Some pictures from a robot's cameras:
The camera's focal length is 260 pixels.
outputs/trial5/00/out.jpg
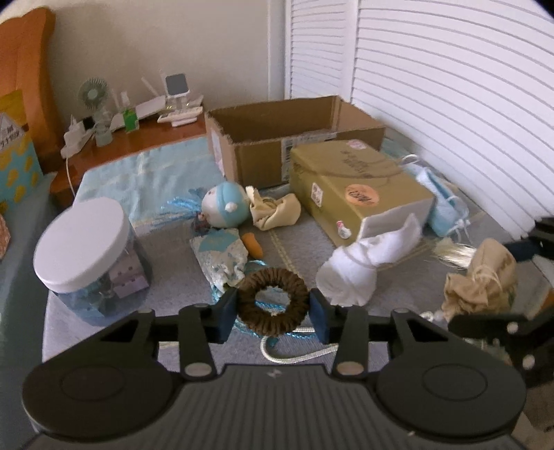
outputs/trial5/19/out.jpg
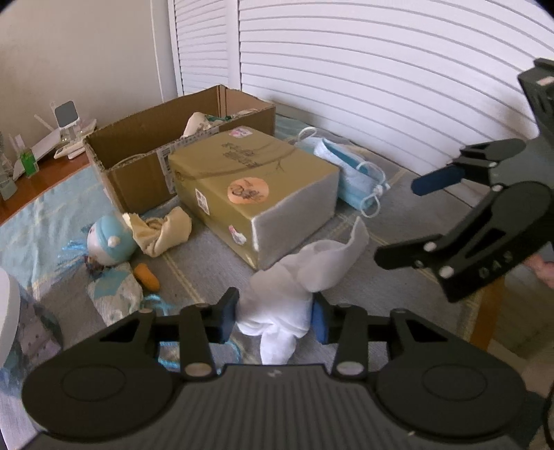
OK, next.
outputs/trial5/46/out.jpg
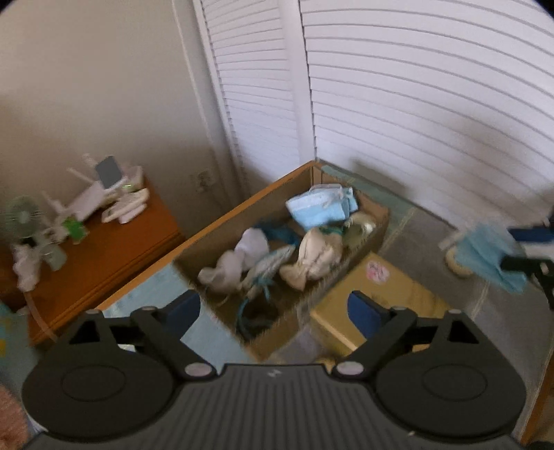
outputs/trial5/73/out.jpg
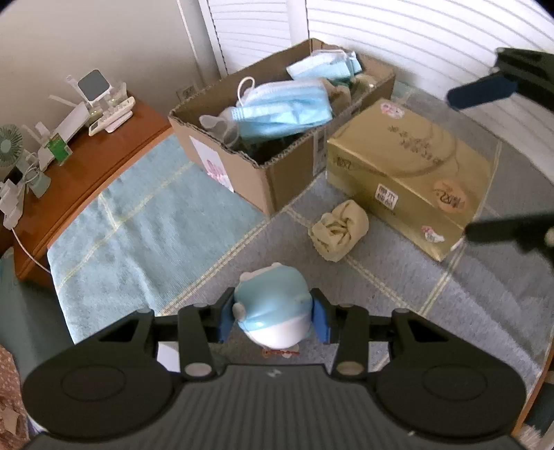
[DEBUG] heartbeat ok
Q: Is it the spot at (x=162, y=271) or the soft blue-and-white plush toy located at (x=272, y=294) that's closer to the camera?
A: The soft blue-and-white plush toy located at (x=272, y=294).
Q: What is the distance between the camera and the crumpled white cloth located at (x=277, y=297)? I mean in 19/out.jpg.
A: Around 12.1 centimetres.
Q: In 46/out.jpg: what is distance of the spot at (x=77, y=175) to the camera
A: Around 60.8 centimetres.
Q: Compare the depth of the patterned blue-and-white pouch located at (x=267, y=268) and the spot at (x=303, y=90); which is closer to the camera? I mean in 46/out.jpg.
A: The patterned blue-and-white pouch located at (x=267, y=268).
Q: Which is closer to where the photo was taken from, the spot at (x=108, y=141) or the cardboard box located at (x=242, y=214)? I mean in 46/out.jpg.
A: The cardboard box located at (x=242, y=214).
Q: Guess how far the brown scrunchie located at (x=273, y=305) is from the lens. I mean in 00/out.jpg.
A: Around 20.1 centimetres.
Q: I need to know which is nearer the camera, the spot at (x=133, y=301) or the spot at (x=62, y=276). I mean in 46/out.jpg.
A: The spot at (x=133, y=301).
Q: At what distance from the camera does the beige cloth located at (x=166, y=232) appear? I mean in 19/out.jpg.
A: Around 20.0 centimetres.
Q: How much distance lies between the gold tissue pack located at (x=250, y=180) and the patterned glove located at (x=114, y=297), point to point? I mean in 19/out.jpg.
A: Around 13.4 centimetres.
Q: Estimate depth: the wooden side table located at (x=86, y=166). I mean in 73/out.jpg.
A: Around 42.5 centimetres.
